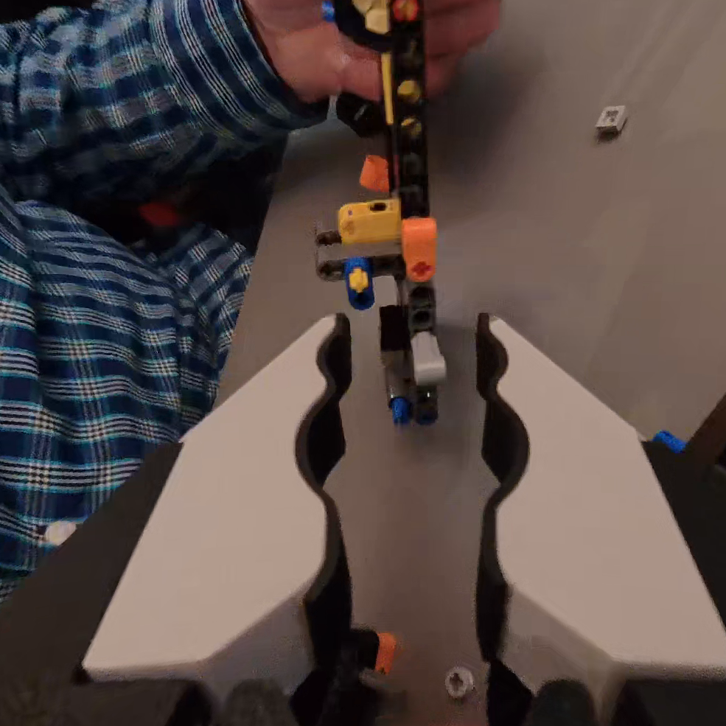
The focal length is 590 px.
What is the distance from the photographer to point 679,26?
199 millimetres

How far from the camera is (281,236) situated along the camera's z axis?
0.341m

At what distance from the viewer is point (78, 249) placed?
0.345 meters

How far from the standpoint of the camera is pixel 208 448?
94mm

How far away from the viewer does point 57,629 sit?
6.8cm

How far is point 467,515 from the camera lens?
0.604 ft

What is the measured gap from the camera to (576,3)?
24.3 centimetres

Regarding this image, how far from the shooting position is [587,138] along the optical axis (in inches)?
8.24
